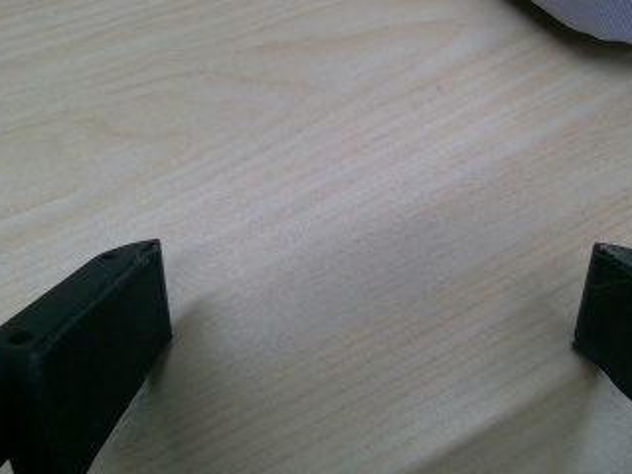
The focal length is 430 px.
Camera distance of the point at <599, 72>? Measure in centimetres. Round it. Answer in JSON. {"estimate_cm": 13}
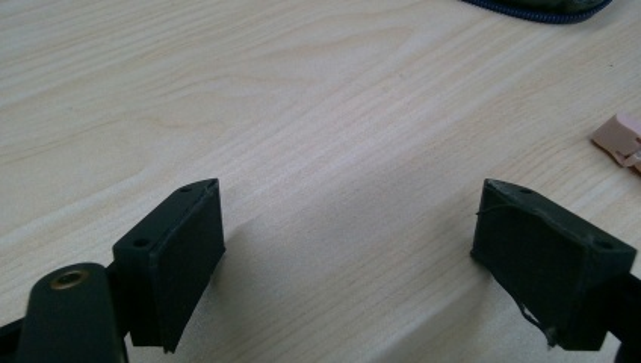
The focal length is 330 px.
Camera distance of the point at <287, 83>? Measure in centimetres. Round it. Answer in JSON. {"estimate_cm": 14}
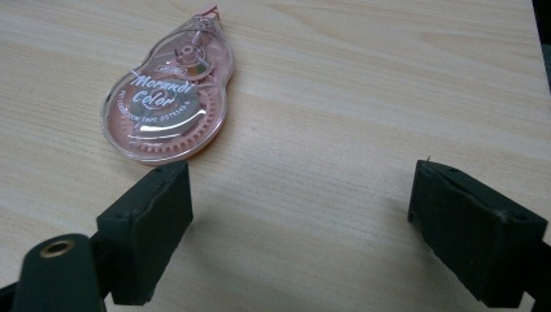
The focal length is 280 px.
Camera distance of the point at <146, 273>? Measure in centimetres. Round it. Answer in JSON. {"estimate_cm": 6}
